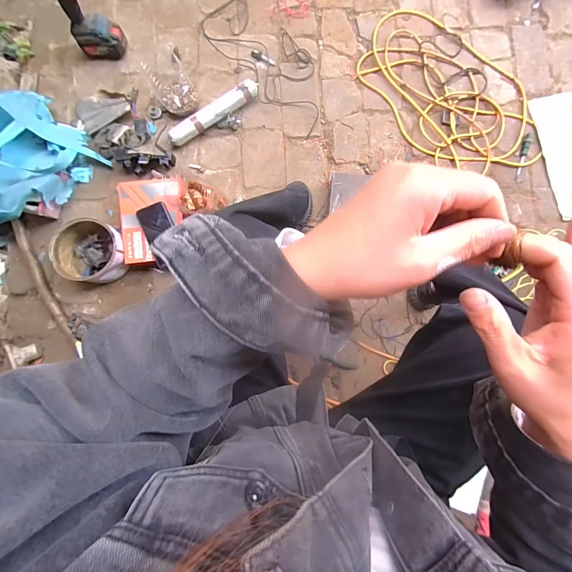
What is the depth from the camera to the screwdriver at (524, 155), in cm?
92.0
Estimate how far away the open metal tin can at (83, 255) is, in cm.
80.1
